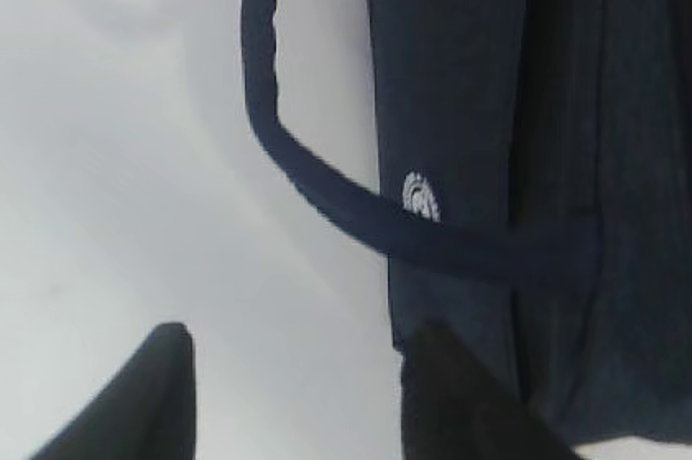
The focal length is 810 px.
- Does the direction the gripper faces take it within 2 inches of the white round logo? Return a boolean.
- false
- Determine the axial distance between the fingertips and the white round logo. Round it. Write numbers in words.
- seven inches
